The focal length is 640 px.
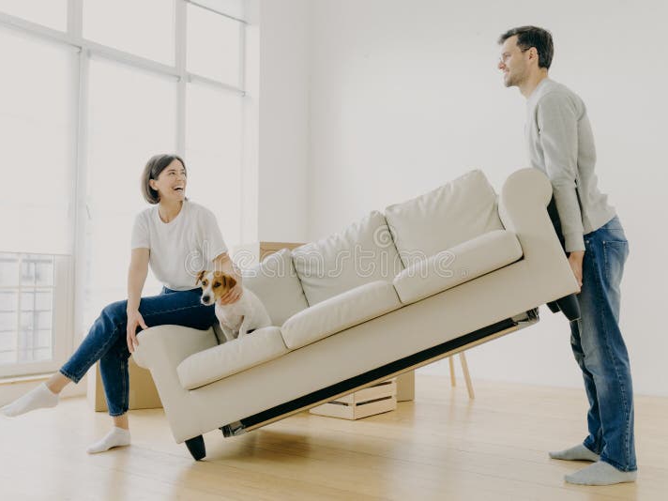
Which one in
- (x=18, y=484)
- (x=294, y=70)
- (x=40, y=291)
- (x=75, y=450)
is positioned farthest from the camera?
(x=294, y=70)

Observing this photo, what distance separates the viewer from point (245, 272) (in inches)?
123

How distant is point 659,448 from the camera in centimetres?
271

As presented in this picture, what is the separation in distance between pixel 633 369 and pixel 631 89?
1.85m

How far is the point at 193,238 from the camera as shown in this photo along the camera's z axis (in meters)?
2.69

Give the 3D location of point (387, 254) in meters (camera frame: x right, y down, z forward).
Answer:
(0.26, 0.02, 3.10)

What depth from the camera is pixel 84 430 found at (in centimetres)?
303

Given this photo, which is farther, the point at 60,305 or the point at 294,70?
the point at 294,70

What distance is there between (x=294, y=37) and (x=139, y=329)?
13.1 feet

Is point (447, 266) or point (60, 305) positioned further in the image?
point (60, 305)

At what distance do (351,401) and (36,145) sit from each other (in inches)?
102

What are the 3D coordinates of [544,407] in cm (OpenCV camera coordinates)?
(120, 89, 367)

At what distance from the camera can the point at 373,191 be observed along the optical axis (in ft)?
17.8

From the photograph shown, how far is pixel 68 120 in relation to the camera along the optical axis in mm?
4280

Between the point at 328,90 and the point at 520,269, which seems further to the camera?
the point at 328,90

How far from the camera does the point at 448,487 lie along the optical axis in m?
2.14

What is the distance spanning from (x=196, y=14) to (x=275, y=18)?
0.70 metres

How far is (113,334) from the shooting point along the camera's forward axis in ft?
8.39

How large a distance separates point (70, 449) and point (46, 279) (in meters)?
1.83

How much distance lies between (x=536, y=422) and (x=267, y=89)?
365 centimetres

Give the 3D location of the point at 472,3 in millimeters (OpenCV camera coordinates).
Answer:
(1065, -1903, 4950)

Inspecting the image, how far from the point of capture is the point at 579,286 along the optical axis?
219 cm

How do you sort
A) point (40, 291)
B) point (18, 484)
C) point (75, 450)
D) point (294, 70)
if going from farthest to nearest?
point (294, 70), point (40, 291), point (75, 450), point (18, 484)
